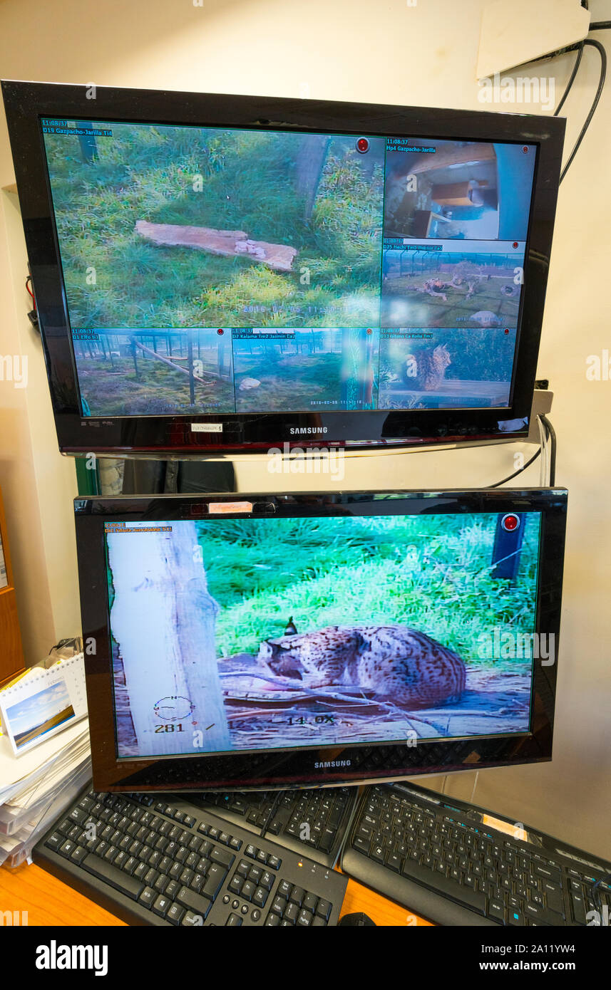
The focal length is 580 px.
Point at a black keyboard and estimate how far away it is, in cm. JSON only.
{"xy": [185, 866], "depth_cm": 74.1}
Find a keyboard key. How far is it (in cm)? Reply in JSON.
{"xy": [445, 886], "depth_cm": 73.6}
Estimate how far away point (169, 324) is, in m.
0.747
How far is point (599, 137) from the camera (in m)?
0.971
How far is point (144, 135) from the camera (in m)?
0.694
